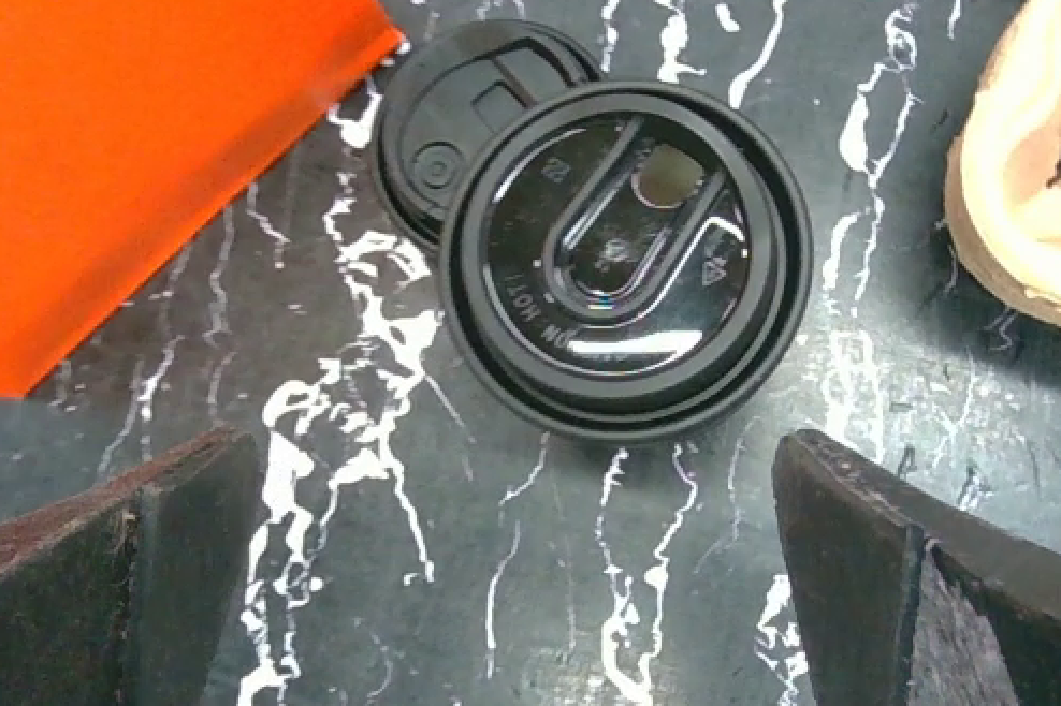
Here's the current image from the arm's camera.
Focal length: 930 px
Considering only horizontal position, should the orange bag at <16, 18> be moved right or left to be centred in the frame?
right

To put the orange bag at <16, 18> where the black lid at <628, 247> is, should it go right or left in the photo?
right

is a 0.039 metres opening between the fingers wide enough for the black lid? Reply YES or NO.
NO

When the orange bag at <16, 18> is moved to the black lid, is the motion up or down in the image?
down

